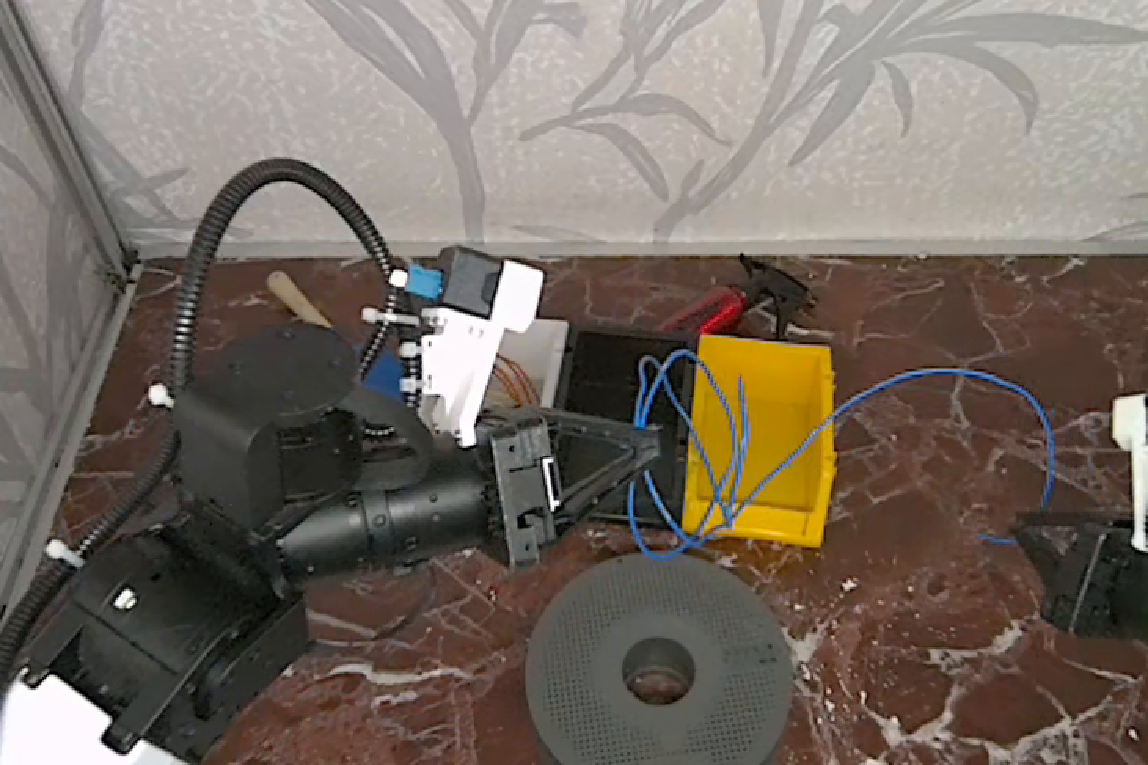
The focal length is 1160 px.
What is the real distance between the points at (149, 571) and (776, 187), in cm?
87.8
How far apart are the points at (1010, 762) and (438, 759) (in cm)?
44.2
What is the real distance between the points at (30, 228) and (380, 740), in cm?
61.7
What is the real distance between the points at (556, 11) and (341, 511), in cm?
68.1
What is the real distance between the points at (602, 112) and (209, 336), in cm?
45.7
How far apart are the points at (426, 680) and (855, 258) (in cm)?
62.3
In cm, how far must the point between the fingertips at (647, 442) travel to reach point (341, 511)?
16.4
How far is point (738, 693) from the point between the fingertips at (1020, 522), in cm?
24.4
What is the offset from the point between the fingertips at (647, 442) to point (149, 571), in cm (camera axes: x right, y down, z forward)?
-20.4, 4.2, -12.9
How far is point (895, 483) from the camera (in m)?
1.056
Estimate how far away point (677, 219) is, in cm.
125.2
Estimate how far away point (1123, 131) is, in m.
1.172
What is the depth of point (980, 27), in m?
1.076
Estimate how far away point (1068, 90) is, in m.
1.143
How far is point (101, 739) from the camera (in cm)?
43.0
